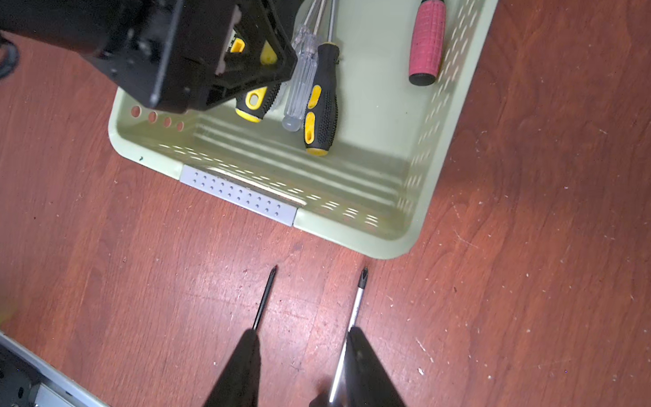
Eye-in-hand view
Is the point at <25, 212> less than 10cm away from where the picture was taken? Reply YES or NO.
NO
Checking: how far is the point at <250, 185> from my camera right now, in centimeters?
approx. 19.1cm
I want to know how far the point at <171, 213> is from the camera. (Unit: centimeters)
approx. 27.8cm
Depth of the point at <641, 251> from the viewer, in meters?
approx. 0.214m
